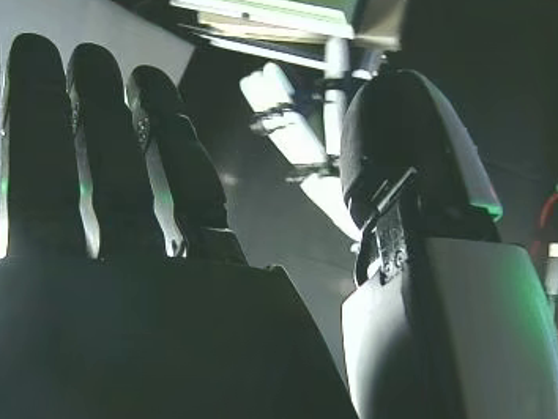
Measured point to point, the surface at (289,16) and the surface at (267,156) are 457 millimeters apart.
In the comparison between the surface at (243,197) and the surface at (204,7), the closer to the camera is the surface at (204,7).
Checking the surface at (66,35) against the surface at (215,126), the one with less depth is the surface at (66,35).
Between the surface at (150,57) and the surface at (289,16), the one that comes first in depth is the surface at (289,16).
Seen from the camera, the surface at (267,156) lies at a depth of 887 millimeters.
